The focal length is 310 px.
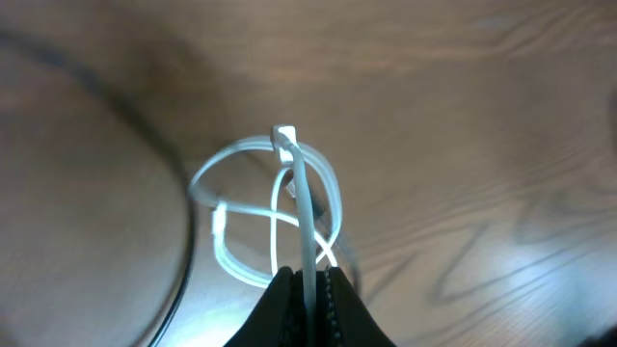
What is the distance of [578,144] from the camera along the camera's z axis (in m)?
0.431

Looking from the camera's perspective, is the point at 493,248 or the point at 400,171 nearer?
the point at 400,171

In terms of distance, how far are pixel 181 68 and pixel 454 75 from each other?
283 millimetres

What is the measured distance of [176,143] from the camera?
8.84 inches

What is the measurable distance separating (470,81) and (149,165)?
1.123 ft

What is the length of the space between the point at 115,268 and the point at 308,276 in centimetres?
17.2

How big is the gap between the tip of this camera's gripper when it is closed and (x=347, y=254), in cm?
17.9

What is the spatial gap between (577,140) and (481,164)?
20.2 centimetres

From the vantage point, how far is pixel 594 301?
0.401 metres

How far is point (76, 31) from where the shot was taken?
20.8 cm

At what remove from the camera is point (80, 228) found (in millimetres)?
196

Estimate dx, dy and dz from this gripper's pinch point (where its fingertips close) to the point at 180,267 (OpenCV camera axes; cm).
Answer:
(-8.9, 3.1, 12.1)

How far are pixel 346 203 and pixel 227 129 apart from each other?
0.385 feet

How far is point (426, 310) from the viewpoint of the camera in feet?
0.966

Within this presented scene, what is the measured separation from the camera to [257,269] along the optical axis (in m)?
0.237

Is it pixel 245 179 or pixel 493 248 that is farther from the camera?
pixel 493 248

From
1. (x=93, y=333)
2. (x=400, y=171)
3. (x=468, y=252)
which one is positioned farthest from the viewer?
(x=468, y=252)

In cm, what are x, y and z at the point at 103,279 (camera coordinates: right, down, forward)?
(-13.2, 6.7, 19.7)

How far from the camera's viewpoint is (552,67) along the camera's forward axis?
0.427 meters

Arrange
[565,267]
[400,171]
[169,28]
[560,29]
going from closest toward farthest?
1. [169,28]
2. [400,171]
3. [565,267]
4. [560,29]

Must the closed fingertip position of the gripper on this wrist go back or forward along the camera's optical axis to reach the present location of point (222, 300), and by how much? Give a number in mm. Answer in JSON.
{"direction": "forward", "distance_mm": 129}

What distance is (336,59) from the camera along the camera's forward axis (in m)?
0.288

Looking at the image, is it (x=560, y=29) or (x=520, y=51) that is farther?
(x=560, y=29)

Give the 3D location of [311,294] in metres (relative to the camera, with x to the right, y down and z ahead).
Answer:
(0.000, 0.032, 0.084)

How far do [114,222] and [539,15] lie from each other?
55.9 cm

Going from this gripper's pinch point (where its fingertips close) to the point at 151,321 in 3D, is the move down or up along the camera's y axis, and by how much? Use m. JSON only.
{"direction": "down", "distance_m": 0.064}

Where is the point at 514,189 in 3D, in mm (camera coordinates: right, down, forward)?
(239, 18, 365)
